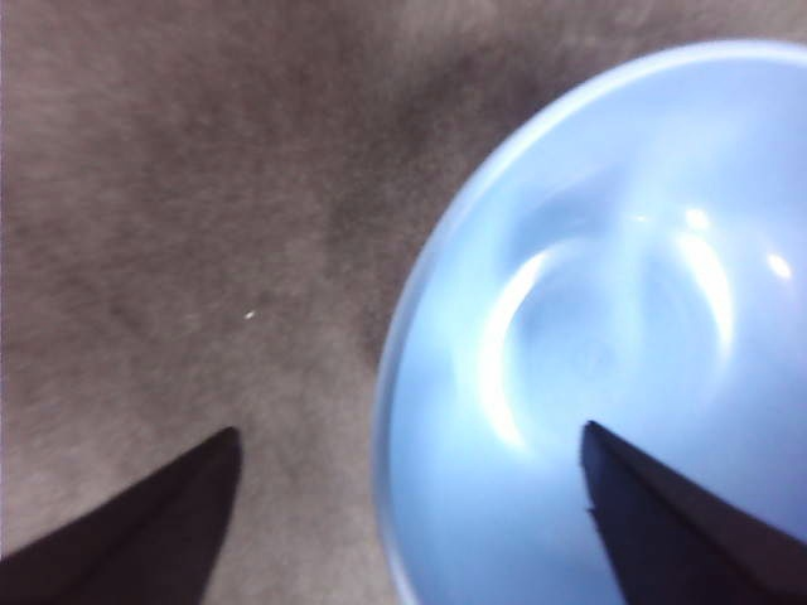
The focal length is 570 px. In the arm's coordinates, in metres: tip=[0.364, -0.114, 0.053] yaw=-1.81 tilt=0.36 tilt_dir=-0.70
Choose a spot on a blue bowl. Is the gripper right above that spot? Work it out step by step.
Blue bowl: at (609, 277)
Going straight down, the gripper lands at: (417, 440)
Offset right in the picture ≈ 0.051 m
Offset up in the picture ≈ 0.035 m
Picture right, in the arm's axes = (cos(yaw), sin(yaw)) = (cos(-1.81), sin(-1.81)) = (-0.237, -0.972)
Picture up, in the arm's axes = (-sin(yaw), cos(yaw)) = (0.972, -0.237)
Move = offset right × picture right + offset up × picture up = 0.051 × (-0.237, -0.972) + 0.035 × (0.972, -0.237) = (0.022, -0.058) m
New position = tip + move = (0.364, -0.114) + (0.022, -0.058) = (0.386, -0.172) m
Distance to move = √(0.022² + (-0.058)²) = 0.062 m
Lined up (within 0.02 m)? 0.062 ≥ 0.02, so no
